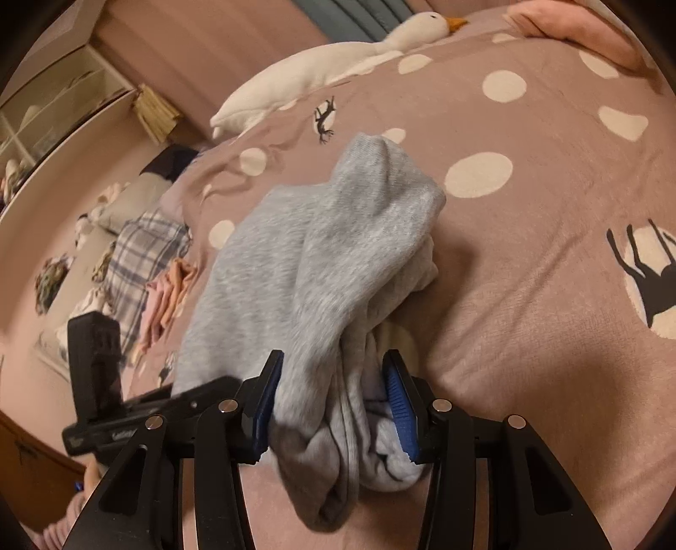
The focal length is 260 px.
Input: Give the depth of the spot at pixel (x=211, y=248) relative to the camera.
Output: 50.3 cm.
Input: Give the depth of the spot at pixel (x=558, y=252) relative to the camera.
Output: 10.2 cm.
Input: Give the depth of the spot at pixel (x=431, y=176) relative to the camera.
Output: 21.3 cm.
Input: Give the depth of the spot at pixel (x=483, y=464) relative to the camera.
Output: 7.6 cm.
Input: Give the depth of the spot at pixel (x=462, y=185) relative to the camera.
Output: 17.9 cm.
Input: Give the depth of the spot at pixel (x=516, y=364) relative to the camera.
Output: 9.2 cm.
